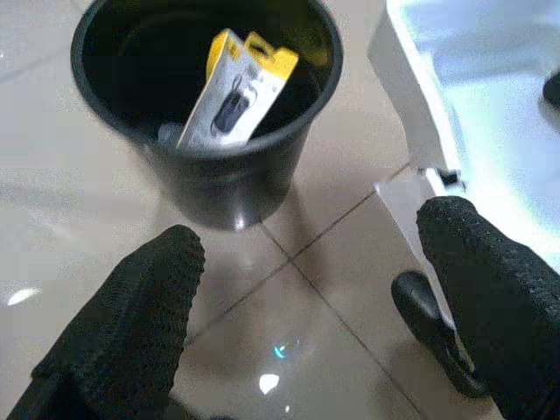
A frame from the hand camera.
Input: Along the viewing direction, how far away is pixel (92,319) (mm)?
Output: about 63 mm
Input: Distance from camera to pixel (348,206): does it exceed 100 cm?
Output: nope
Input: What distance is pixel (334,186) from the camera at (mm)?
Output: about 599 mm
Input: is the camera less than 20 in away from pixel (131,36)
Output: yep
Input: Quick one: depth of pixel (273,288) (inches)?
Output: about 21.2 in
